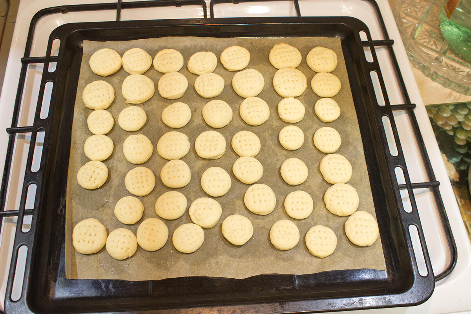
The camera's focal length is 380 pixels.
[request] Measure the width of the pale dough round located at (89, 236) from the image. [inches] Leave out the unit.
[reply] 1.7
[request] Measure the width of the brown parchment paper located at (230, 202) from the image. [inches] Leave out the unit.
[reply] 14.9
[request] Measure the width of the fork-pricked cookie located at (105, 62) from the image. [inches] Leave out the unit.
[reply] 1.7
